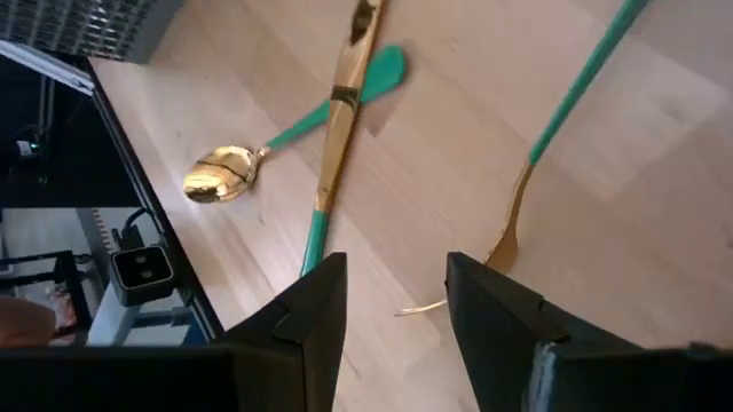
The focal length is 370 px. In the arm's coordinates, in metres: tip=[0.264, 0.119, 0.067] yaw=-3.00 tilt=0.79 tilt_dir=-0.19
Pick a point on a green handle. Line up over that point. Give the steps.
Green handle: at (385, 69)
Going straight down, the gripper lands at: (504, 231)
Error right in the image: about -0.063 m
Error up in the image: about 0.077 m
Image right, in the arm's axes = (cos(yaw), sin(yaw)) = (cos(-3.00), sin(-3.00)) = (-0.990, -0.141)
Image up, in the arm's axes = (-sin(yaw), cos(yaw)) = (0.141, -0.990)
Move = error right * image right + error up * image up = -0.063 * (-0.990, -0.141) + 0.077 * (0.141, -0.990) = (0.073, -0.067) m
Target = tip + move = (0.264, 0.119) + (0.073, -0.067) = (0.337, 0.052) m
Length of the move = sqrt(0.073^2 + (-0.067)^2) = 0.099 m
Lined up before the move (within 0.02 m)? 0.099 >= 0.02, so no
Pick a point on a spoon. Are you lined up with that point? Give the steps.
Spoon: at (222, 175)
Going straight down, the gripper lands at: (504, 231)
Error right in the image: about -0.196 m
Error up in the image: about 0.019 m
Image right, in the arm's axes = (cos(yaw), sin(yaw)) = (cos(-3.00), sin(-3.00)) = (-0.990, -0.141)
Image up, in the arm's axes = (-sin(yaw), cos(yaw)) = (0.141, -0.990)
Move = error right * image right + error up * image up = -0.196 * (-0.990, -0.141) + 0.019 * (0.141, -0.990) = (0.197, 0.009) m
Target = tip + move = (0.264, 0.119) + (0.197, 0.009) = (0.461, 0.128) m
Length of the move = sqrt(0.197^2 + 0.009^2) = 0.197 m
Lined up (within 0.02 m)? 0.197 >= 0.02, so no
